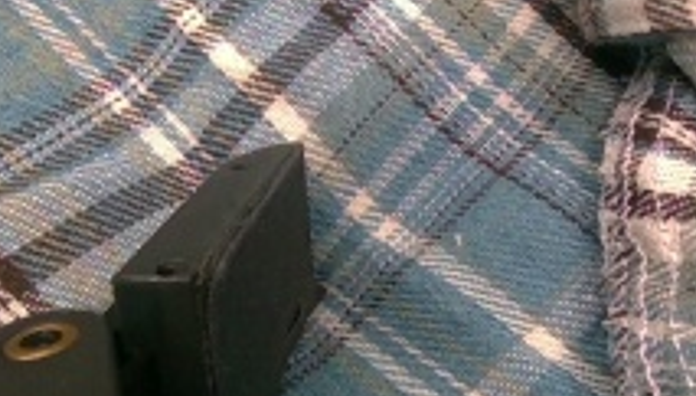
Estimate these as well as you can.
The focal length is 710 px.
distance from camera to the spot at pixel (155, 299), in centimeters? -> Approximately 6.8 cm.
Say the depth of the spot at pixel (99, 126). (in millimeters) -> Depth: 95 mm.
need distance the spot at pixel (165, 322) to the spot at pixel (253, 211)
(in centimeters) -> About 1.5 cm apart.
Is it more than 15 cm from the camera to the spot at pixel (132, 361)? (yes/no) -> no
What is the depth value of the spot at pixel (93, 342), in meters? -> Maybe 0.068 m.
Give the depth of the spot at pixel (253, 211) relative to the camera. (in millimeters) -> 76 mm from the camera.
